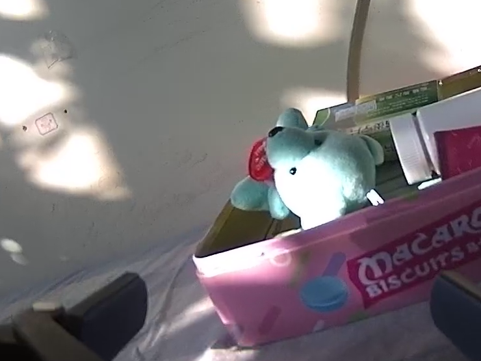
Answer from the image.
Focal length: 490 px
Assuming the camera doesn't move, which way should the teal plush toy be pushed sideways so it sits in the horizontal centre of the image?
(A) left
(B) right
A
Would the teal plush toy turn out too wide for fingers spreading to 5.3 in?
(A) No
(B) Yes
A
